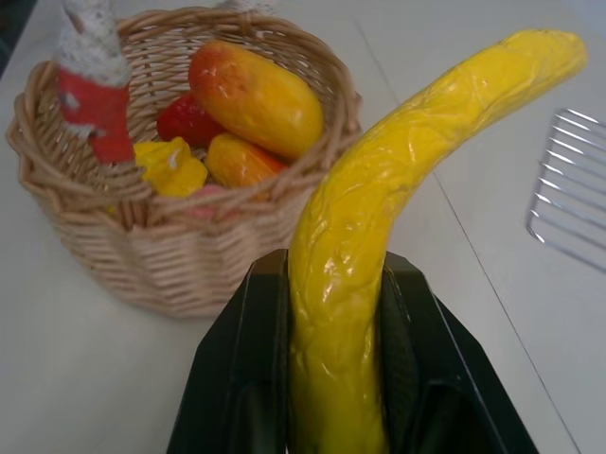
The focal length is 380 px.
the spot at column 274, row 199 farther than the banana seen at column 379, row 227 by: 9.4 cm.
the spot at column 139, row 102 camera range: 26.8 cm.
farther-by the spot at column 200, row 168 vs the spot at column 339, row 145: 5.5 cm.
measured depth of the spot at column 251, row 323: 6.2 cm.
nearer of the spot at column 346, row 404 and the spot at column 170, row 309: The spot at column 346, row 404.
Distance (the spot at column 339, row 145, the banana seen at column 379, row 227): 13.0 cm.
